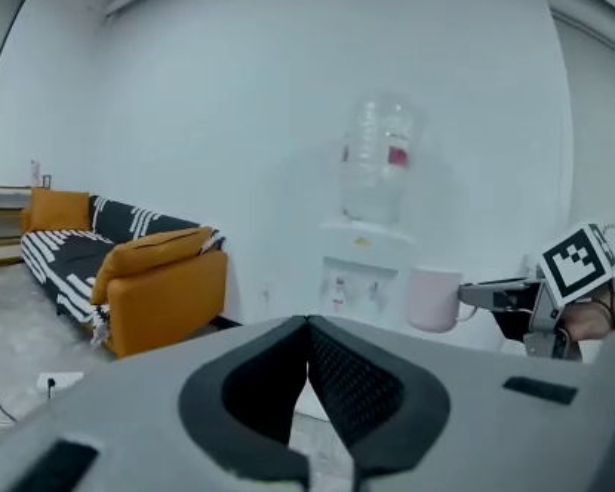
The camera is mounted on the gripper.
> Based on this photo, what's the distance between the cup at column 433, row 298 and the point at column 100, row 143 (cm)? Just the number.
257.2
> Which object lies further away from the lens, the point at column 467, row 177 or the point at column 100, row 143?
point at column 100, row 143
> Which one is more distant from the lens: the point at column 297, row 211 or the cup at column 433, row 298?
point at column 297, row 211
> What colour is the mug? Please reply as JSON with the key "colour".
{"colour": "pink"}
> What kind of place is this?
It looks like an indoor room with plain white walls and a grey floor.
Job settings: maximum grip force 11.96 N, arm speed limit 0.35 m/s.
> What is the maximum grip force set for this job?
11.96 N
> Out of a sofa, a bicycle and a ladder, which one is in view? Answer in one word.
Sofa
